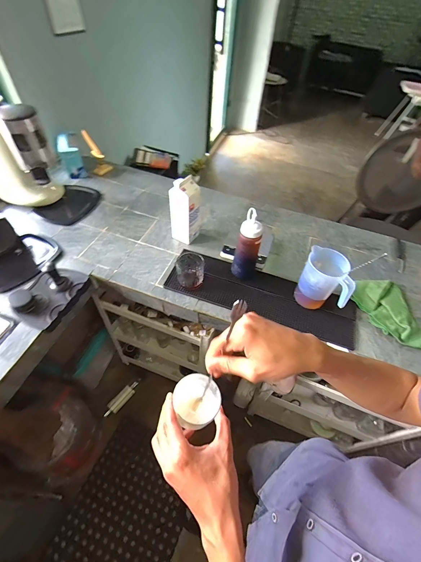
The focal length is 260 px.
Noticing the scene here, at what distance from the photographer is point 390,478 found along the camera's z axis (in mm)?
383

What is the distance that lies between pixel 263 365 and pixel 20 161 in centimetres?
102.7

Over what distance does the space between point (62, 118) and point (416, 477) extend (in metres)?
2.449

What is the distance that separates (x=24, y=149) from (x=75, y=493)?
4.648ft

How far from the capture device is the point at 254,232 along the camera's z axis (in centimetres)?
71.6

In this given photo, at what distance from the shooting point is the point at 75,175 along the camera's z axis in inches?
45.14

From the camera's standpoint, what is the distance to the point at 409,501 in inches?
11.02

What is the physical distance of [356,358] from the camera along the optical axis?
38.8 cm

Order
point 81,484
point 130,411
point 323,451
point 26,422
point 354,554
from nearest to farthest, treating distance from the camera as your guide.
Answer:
point 354,554 → point 323,451 → point 26,422 → point 81,484 → point 130,411

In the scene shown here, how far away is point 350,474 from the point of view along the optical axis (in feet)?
1.280

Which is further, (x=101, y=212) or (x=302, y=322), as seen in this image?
(x=101, y=212)

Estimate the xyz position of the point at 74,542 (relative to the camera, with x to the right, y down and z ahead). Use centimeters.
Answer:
(-56.6, 108.8, 107.9)

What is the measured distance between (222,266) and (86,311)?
731 mm

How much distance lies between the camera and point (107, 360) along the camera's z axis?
1.464 metres

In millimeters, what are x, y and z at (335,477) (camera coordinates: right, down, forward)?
(196, 307, 406)

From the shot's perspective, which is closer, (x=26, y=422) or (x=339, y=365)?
(x=339, y=365)

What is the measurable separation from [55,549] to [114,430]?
0.448 m

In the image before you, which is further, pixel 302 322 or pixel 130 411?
pixel 130 411

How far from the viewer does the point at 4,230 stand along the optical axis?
88.0 cm

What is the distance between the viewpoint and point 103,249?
912mm

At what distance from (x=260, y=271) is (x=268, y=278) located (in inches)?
1.86

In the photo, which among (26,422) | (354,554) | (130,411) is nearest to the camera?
(354,554)

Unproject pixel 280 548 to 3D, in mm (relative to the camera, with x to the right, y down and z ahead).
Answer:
(108, 415, 402)
